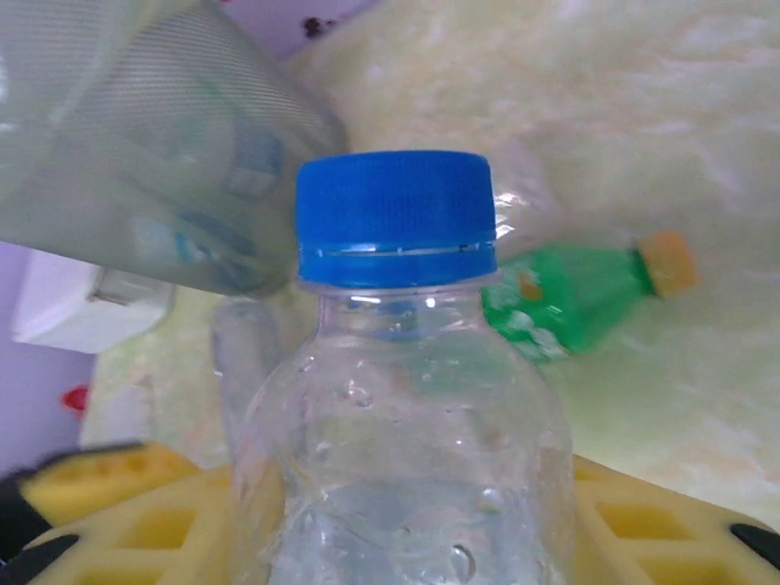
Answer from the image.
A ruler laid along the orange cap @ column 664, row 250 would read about 29 millimetres.
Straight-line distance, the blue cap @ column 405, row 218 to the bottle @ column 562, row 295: 180 millimetres.
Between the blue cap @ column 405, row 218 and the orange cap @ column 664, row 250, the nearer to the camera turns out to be the blue cap.
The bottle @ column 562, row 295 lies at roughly 227 millimetres from the camera.
